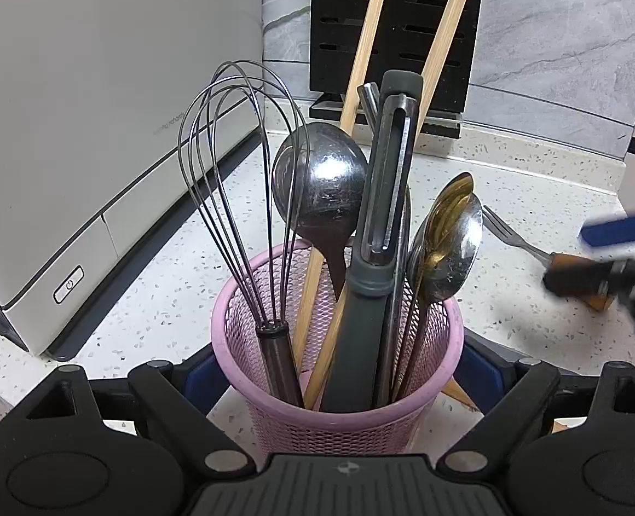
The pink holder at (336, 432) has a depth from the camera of 10.7 cm.
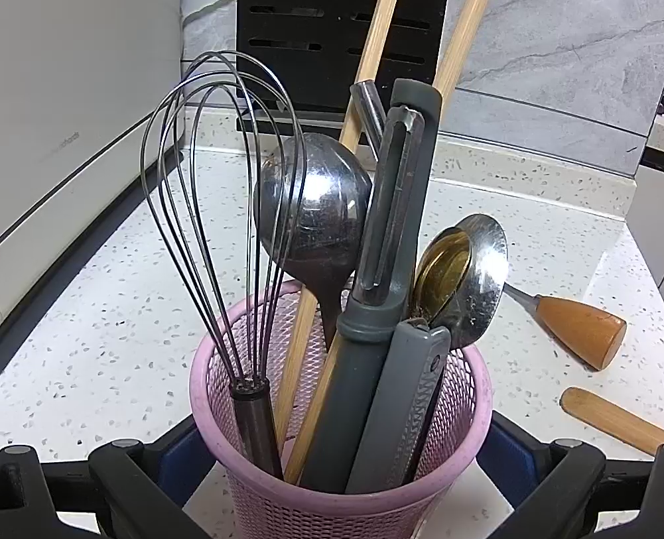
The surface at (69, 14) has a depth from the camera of 24.1 cm.
